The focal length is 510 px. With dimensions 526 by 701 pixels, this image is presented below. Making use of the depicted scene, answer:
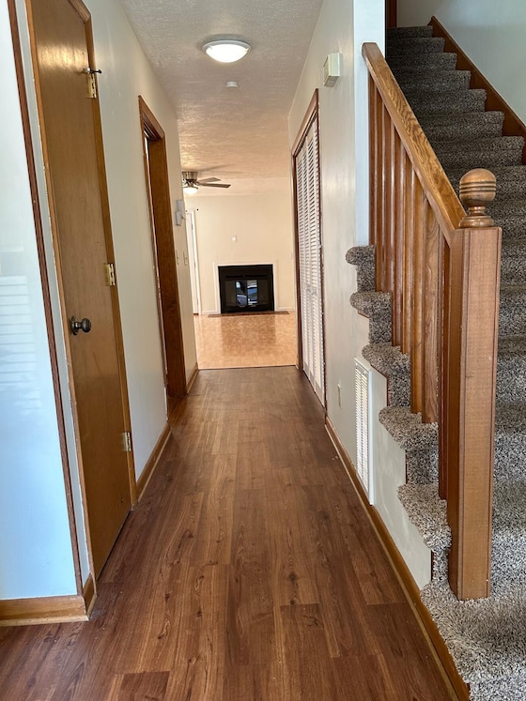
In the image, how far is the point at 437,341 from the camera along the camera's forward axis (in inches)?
55.6

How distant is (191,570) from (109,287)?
120 cm

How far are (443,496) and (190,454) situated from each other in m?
1.91

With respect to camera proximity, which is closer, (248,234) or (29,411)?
(29,411)

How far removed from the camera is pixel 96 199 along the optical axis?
2096 mm

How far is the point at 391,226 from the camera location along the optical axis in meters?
1.86

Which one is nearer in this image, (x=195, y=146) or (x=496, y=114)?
(x=496, y=114)

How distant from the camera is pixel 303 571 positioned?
5.97 feet

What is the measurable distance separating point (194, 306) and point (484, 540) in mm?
9752

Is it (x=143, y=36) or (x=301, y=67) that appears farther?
(x=301, y=67)

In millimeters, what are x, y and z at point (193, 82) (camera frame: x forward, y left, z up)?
(3870, 523, 2010)

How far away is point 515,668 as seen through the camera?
1124 millimetres

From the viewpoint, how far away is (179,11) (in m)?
2.82

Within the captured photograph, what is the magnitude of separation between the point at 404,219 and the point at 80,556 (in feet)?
5.06

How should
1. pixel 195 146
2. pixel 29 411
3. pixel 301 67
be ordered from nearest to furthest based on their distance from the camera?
pixel 29 411 → pixel 301 67 → pixel 195 146

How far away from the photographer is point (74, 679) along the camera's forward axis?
1387 millimetres

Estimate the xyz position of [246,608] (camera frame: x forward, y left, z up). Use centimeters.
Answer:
(164, 5, -84)

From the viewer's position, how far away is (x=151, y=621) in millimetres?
1599

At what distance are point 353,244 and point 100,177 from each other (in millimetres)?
1128

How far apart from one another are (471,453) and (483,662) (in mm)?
470

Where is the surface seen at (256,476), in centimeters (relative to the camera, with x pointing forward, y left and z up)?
(265, 3, -66)

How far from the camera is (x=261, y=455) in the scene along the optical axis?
2.94 metres

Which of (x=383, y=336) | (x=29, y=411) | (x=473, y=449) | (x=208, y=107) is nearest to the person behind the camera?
(x=473, y=449)
